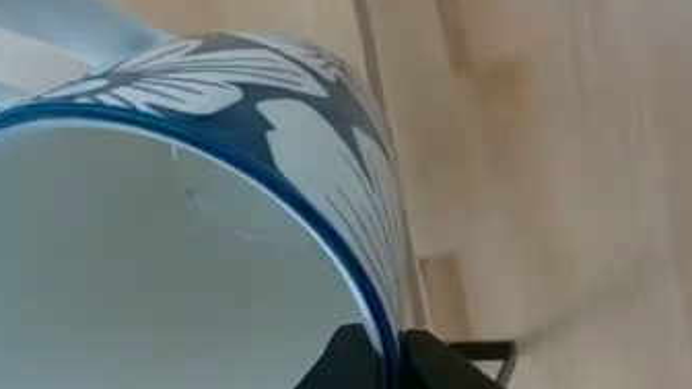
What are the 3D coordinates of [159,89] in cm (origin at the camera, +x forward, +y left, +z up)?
(9.3, 2.6, 1.4)

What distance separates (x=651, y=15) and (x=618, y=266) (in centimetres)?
12.5

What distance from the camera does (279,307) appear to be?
0.434ft

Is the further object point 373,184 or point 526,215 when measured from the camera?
point 526,215

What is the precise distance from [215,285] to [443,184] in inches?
10.09

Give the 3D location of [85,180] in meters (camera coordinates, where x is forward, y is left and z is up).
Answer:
(0.117, 0.046, 0.002)

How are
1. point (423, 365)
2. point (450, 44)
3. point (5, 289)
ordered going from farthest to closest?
1. point (450, 44)
2. point (5, 289)
3. point (423, 365)

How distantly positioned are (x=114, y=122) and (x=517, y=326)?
33.1 cm

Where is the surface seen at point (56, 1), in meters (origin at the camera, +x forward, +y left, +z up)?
(0.118, 0.051, 0.034)

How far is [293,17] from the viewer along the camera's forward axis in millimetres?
387

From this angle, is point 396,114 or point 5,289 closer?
point 5,289

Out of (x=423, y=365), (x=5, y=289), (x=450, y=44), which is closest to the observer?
(x=423, y=365)

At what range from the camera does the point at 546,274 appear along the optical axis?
14.45 inches

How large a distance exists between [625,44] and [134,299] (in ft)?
0.933

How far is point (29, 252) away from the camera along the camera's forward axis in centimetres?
11.5

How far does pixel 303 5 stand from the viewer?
0.382 metres

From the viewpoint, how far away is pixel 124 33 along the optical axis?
13.0 centimetres

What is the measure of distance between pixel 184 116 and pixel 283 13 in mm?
317

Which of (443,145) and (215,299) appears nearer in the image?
(215,299)

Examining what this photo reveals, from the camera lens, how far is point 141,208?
0.128 m

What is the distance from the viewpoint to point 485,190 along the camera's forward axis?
14.55 inches

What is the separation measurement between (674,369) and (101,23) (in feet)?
1.117

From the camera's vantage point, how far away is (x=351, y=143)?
11.6cm
